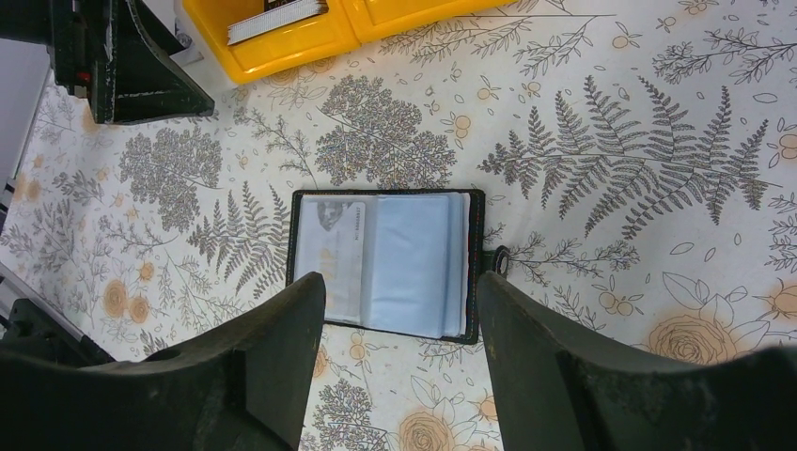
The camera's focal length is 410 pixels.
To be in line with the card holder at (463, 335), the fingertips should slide 41 mm to the right.
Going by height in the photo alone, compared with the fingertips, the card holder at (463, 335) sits lower.
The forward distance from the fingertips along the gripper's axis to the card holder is 37 mm.
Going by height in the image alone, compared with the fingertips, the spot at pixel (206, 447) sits lower.
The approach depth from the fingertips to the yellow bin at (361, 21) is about 211 mm.
